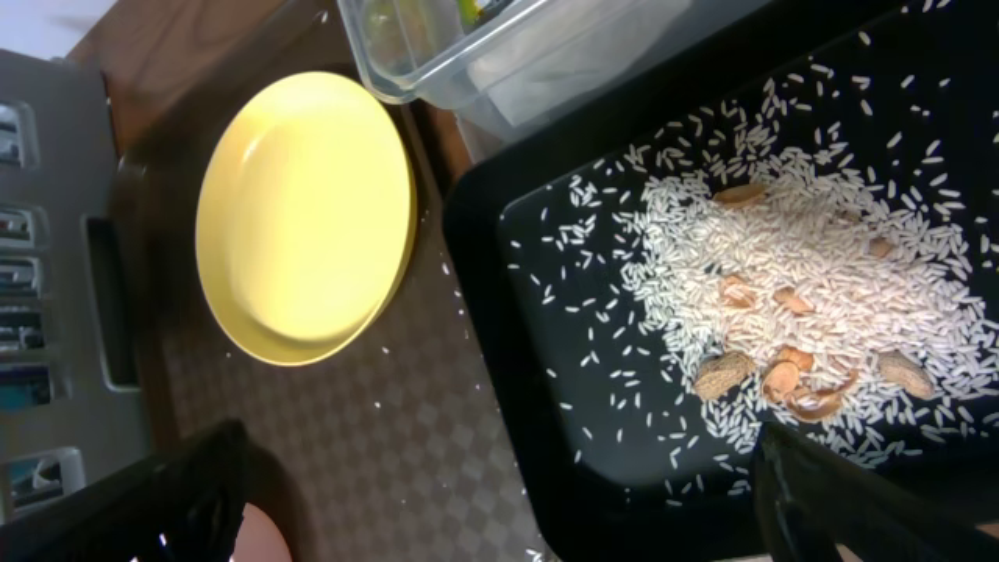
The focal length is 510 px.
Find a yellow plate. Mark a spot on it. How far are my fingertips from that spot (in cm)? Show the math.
Where the fingertips would meet: at (493, 464), depth ≈ 9.5 cm
Yellow plate: at (306, 209), depth ≈ 33.1 cm
Forward = object depth - fingertip depth = 33.1 - 9.5 = 23.6 cm
Right of the fingertips ≈ -12.3 cm
Down from the fingertips ≈ -8.0 cm
Distance = √(forward² + right² + down²) = √(23.6² + (-12.3)² + (-8.0)²) = 27.8 cm
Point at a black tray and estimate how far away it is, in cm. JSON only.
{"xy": [609, 520], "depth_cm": 23.8}
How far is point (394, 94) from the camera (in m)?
0.185
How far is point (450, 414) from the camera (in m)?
0.280
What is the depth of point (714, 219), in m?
0.223
